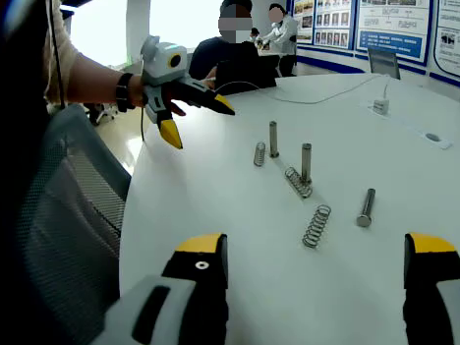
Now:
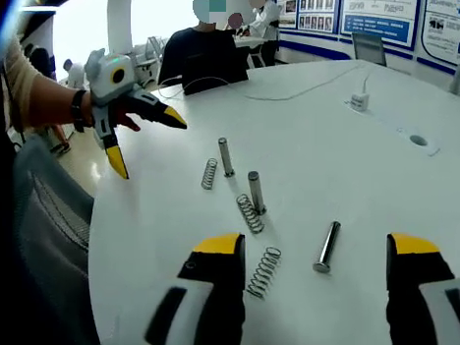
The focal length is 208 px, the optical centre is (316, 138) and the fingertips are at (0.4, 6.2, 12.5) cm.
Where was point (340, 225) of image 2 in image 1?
[375, 193]
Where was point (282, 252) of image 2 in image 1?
[331, 208]
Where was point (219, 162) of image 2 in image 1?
[267, 145]
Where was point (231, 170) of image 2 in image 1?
[276, 152]
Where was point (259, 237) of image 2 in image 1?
[308, 201]
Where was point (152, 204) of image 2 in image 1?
[202, 178]
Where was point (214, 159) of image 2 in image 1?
[262, 142]
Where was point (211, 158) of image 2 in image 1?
[260, 142]
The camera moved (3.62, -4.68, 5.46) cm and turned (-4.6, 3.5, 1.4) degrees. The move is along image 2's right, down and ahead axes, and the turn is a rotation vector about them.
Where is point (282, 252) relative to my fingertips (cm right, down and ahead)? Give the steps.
In image 1: (331, 208)
Lens distortion: too large to triangulate
Depth by eye ≈ 18.4 cm
Right of the camera ≈ -3.4 cm
Down from the camera ≈ 11.5 cm
Offset = (right, down, depth) − fingertips = (-3.4, 11.5, 18.4) − (0.4, 6.2, 12.5) = (-3.8, 5.3, 5.9) cm
Between the fingers? no
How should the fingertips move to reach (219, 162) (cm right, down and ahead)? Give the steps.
In image 1: (267, 145)
Lens distortion: too large to triangulate
Depth by eye ≈ 29.4 cm
Right of the camera ≈ -15.0 cm
Down from the camera ≈ 3.8 cm
Offset = (right, down, depth) − fingertips = (-15.0, 3.8, 29.4) − (0.4, 6.2, 12.5) = (-15.4, -2.4, 16.9) cm
Between the fingers? no
